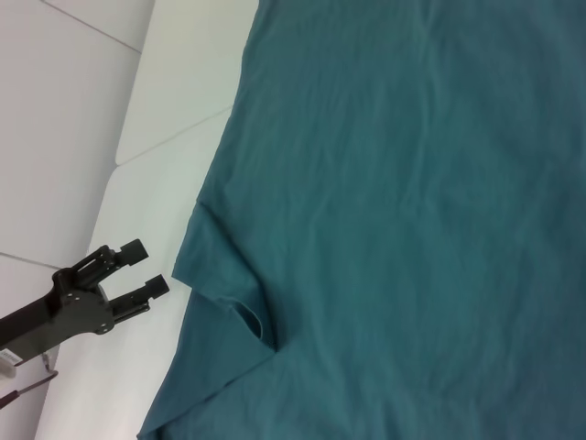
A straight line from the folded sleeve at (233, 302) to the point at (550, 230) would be 10.6 in long.
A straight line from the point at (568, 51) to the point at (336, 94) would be 7.6 in long.
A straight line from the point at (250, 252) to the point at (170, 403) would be 5.8 in long.
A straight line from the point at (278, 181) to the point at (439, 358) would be 9.1 in long.
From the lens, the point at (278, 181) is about 18.9 in away.
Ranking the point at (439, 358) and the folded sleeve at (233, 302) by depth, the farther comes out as the folded sleeve at (233, 302).
